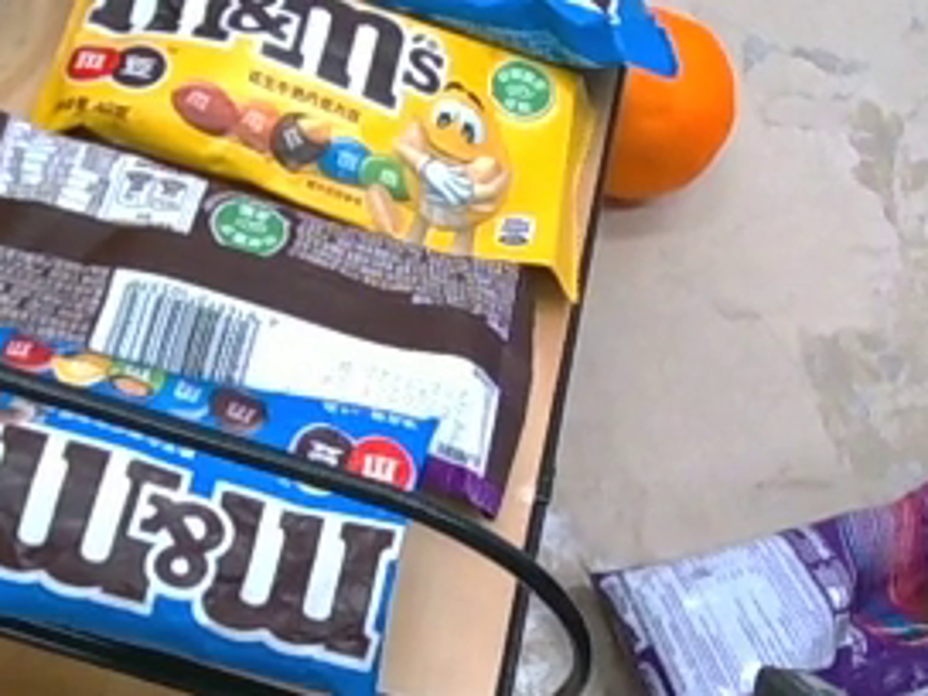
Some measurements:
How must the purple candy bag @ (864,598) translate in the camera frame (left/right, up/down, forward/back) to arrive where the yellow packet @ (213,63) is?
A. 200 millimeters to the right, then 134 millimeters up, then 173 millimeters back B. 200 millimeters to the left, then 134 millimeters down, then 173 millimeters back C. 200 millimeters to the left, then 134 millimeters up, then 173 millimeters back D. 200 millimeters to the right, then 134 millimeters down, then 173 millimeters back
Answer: C.
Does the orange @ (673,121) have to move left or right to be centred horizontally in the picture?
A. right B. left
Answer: B.
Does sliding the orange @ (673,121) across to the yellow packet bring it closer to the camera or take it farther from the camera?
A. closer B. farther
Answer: A.
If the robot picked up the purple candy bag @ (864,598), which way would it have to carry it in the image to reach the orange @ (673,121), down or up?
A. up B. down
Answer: A.
